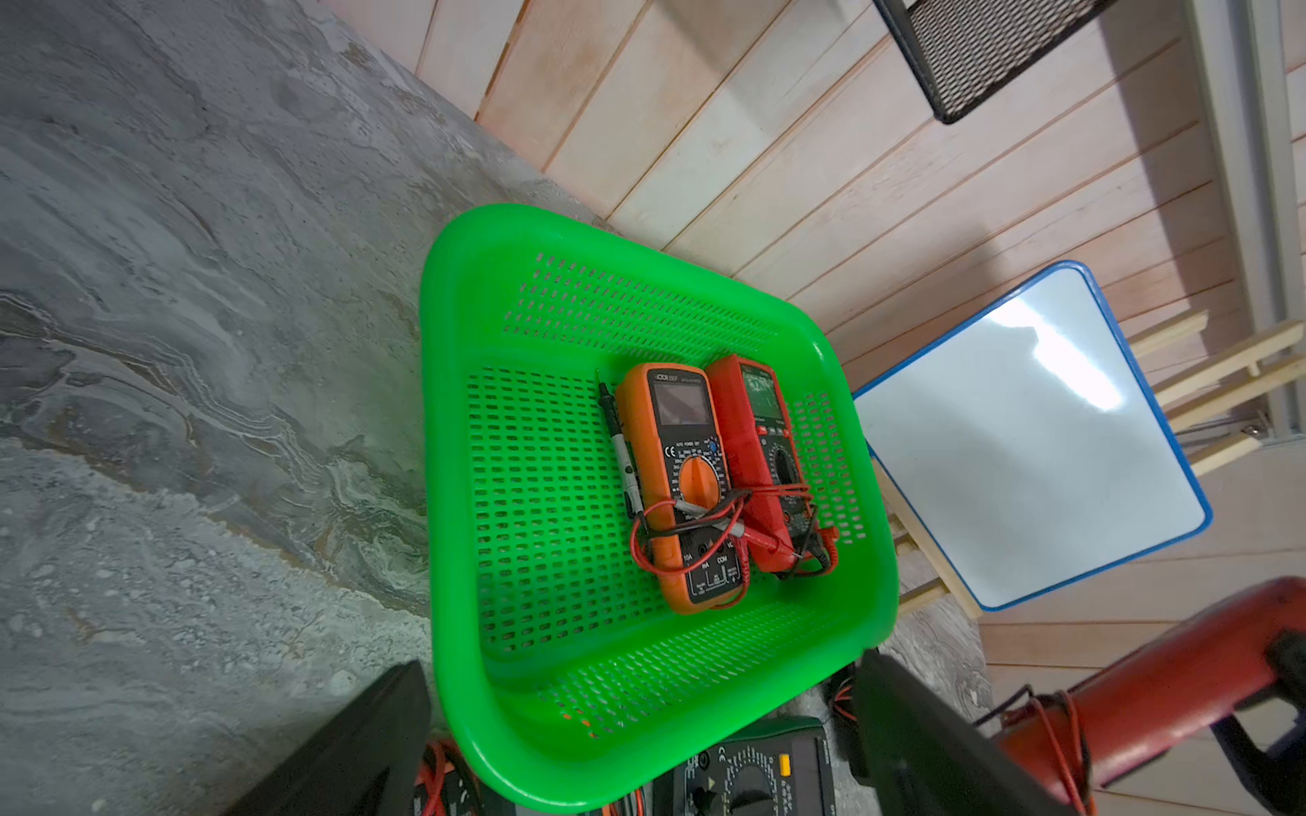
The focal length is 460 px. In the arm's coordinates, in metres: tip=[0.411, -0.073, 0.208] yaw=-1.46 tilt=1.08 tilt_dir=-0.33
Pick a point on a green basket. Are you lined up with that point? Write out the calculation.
Green basket: at (592, 687)
Going straight down, the gripper lands at: (475, 667)
Error right in the image ≈ 0.085 m
Error up in the image ≈ -0.011 m
Image right, in the arm's axes = (cos(yaw), sin(yaw)) = (cos(-1.46), sin(-1.46)) = (0.111, -0.994)
Image up, in the arm's axes = (-sin(yaw), cos(yaw)) = (0.994, 0.111)
Move = error right × image right + error up × image up = 0.085 × (0.111, -0.994) + (-0.011) × (0.994, 0.111) = (-0.001, -0.086) m
Goal = tip + move = (0.411, -0.073) + (-0.001, -0.086) = (0.410, -0.159) m
Distance to move = √((-0.001)² + (-0.086)²) = 0.086 m
Lined up (within 0.02 m)? 0.086 ≥ 0.02, so no
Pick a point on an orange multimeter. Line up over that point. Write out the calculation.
Orange multimeter: at (664, 398)
Going straight down, the gripper lands at: (475, 667)
Error right in the image ≈ 0.131 m
Error up in the image ≈ 0.163 m
Image right, in the arm's axes = (cos(yaw), sin(yaw)) = (cos(-1.46), sin(-1.46)) = (0.111, -0.994)
Image up, in the arm's axes = (-sin(yaw), cos(yaw)) = (0.994, 0.111)
Move = error right × image right + error up × image up = 0.131 × (0.111, -0.994) + 0.163 × (0.994, 0.111) = (0.177, -0.112) m
Goal = tip + move = (0.411, -0.073) + (0.177, -0.112) = (0.588, -0.185) m
Distance to move = √(0.177² + (-0.112)²) = 0.209 m
Lined up before the move (within 0.02 m)? 0.209 ≥ 0.02, so no
